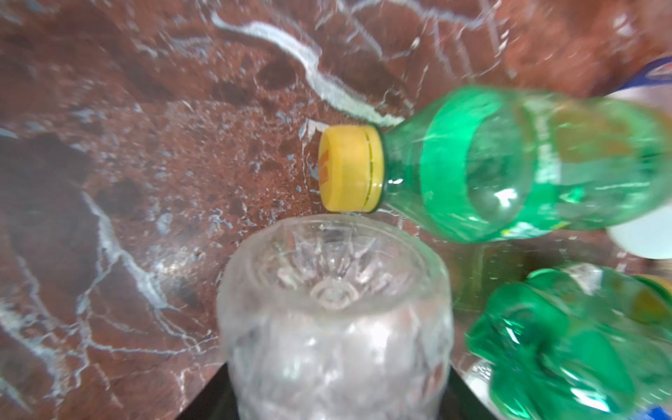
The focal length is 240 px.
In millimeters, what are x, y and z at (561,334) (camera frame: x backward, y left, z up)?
(-104, -100, -52)

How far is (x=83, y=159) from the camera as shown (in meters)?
0.093

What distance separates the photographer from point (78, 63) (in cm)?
8.9

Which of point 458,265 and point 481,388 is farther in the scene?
point 481,388

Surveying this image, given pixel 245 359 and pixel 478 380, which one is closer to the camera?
pixel 245 359

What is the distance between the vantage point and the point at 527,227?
3.56 inches

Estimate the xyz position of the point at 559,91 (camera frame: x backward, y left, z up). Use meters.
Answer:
(-0.155, -0.148, 0.072)

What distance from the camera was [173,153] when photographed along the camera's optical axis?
0.330 feet

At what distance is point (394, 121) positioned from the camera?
0.413 feet

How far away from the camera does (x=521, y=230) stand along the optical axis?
92 millimetres

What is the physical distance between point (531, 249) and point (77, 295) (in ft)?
0.840

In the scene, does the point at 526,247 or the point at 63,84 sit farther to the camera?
the point at 526,247

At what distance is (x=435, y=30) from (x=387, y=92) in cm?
4.2

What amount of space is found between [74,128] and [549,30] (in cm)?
25.1

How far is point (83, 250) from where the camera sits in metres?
0.097

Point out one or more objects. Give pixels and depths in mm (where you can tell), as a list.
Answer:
- clear bottle (334, 309)
- yellow cap (351, 169): 80 mm

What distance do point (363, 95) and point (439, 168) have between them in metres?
0.059

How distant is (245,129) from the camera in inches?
4.21
